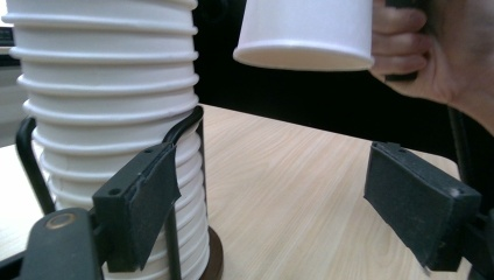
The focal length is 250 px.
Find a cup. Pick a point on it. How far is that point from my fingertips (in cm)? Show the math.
Where the fingertips would meet: at (268, 156), depth: about 11.4 cm
Cup: at (309, 35), depth: about 13.0 cm
Forward = object depth - fingertip depth = 13.0 - 11.4 = 1.6 cm
Right of the fingertips: about 2.2 cm
Down from the fingertips: about -6.1 cm
Distance = sqrt(forward^2 + right^2 + down^2) = sqrt(1.6^2 + 2.2^2 + (-6.1)^2) = 6.7 cm
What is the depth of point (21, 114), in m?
1.168
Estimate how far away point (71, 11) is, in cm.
9.7
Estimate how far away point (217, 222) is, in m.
0.253
